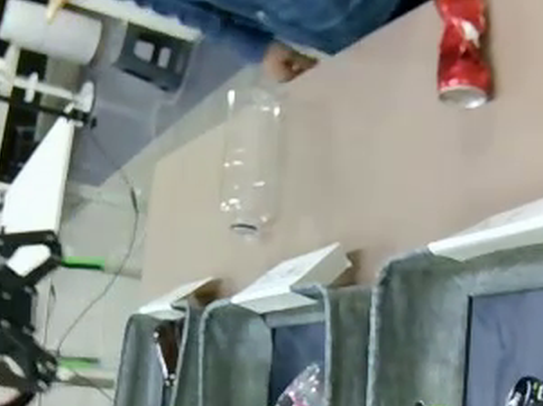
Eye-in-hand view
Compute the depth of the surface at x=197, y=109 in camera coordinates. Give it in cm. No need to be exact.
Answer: 357 cm
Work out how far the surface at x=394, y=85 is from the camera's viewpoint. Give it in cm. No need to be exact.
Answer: 80 cm
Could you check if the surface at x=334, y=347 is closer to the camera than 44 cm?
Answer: nope
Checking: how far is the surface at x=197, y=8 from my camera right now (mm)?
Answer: 967 mm
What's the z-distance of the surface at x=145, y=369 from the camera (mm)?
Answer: 1151 mm
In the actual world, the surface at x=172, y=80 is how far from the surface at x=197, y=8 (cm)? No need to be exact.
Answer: 302 cm
